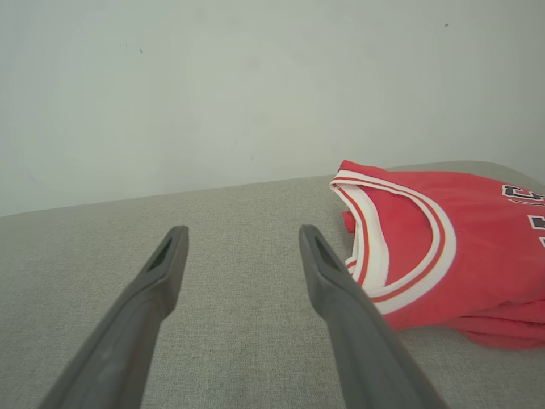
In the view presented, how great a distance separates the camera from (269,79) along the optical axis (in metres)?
0.544

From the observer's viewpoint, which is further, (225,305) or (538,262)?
(225,305)

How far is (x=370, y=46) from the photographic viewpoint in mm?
517

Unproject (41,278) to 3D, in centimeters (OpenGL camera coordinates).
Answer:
(-26.9, -8.6, -30.0)

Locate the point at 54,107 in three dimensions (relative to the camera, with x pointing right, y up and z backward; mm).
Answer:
(-475, 213, -565)

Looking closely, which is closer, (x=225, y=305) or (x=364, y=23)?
(x=225, y=305)

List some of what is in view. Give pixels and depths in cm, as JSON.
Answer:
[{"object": "garment", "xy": [479, 250], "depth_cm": 19.9}]

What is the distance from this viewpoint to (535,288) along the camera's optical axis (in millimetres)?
173

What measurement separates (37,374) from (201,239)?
190 mm

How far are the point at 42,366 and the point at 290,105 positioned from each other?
540 millimetres

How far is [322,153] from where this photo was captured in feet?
2.033

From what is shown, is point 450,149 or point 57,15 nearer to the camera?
point 57,15

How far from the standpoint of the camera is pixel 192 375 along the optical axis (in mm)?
199

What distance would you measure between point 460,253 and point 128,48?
61.3 centimetres

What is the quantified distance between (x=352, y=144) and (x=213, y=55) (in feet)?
1.098

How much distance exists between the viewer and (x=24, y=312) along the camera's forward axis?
26.0 centimetres

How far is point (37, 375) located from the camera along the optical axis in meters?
0.207

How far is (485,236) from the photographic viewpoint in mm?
209
